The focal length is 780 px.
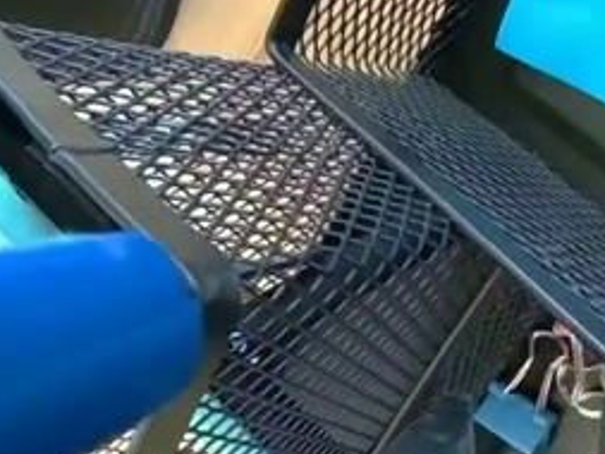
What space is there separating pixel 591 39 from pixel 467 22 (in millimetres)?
30

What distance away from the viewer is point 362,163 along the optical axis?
0.12 metres

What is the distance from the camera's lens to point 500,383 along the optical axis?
15.6 centimetres

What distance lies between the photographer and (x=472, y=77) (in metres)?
0.15

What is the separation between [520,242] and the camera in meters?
0.11

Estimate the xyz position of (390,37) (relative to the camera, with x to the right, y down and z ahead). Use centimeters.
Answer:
(1.7, -3.5, 14.8)

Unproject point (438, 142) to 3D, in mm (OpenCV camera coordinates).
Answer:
(23, -14, 129)

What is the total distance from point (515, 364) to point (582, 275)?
0.168 feet

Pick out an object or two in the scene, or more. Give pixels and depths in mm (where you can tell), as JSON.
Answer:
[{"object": "wire handles", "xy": [570, 371]}, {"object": "small blue clip", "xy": [510, 426], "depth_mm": 150}]

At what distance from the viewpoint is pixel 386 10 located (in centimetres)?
14.4

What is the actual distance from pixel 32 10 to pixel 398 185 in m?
0.12

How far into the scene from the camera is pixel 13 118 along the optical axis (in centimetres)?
8.6

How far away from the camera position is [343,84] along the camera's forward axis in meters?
0.13

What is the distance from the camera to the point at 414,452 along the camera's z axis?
81mm

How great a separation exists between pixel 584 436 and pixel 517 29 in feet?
0.26
